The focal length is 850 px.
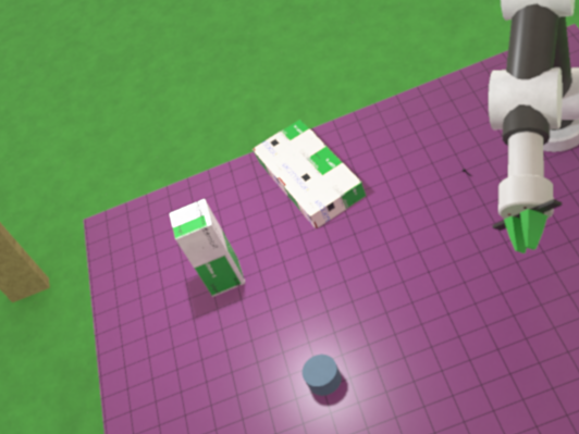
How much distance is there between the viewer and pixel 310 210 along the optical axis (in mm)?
1649

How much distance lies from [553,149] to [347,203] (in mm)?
405

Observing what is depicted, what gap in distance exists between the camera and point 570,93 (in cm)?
152.8

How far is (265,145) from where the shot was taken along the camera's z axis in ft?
5.919

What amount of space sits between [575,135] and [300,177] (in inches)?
20.96

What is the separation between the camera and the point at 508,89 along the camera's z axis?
131.1 cm

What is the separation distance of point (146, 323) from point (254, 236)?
27.2 cm

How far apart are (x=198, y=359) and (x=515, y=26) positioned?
2.614 feet

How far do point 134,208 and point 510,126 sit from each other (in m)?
0.889

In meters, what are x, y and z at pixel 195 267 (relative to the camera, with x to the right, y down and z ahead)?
(-0.174, 0.092, 1.568)

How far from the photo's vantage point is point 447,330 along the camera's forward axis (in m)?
1.443

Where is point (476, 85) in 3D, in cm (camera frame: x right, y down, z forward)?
(39.5, -27.9, 179.4)

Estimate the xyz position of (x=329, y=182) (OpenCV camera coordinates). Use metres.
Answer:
(0.079, -0.069, 1.682)

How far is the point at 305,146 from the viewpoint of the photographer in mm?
1766

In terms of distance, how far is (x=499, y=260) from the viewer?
4.924 feet

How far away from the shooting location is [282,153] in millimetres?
1772

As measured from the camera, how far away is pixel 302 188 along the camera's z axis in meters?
1.692

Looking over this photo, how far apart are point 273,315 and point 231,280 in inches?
4.52
